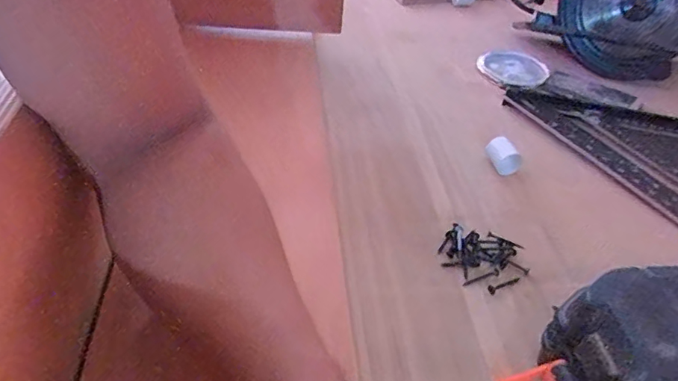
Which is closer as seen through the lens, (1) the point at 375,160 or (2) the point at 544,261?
(2) the point at 544,261

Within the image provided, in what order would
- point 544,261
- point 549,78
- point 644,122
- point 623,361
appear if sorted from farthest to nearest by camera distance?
point 549,78, point 644,122, point 544,261, point 623,361

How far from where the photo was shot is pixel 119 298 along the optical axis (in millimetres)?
295

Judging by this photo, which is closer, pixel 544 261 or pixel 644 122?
pixel 544 261

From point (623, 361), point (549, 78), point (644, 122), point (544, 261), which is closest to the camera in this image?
point (623, 361)

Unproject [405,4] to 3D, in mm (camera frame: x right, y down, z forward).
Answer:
(107, -300, 783)

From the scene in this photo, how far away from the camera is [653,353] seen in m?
0.259

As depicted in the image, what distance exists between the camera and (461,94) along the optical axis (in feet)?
2.022

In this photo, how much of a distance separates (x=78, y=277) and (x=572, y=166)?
46.5 centimetres

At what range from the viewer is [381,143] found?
1.795ft

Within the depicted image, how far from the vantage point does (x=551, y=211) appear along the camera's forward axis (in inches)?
18.48

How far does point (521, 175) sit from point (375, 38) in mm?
306

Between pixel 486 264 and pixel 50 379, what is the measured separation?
324mm

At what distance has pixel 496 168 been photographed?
19.72 inches

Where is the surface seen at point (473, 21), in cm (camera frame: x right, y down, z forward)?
(20.9, -26.2, 75.0)

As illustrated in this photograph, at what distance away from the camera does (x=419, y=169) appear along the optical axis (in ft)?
1.677

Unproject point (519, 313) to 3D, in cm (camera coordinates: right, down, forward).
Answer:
(14.2, 9.6, 38.0)

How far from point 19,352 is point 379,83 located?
485 mm

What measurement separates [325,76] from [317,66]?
1.9 centimetres

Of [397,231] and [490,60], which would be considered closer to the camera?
[397,231]

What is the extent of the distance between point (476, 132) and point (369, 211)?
174 millimetres

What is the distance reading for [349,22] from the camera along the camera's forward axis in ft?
2.304

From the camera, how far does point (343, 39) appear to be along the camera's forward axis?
0.686m
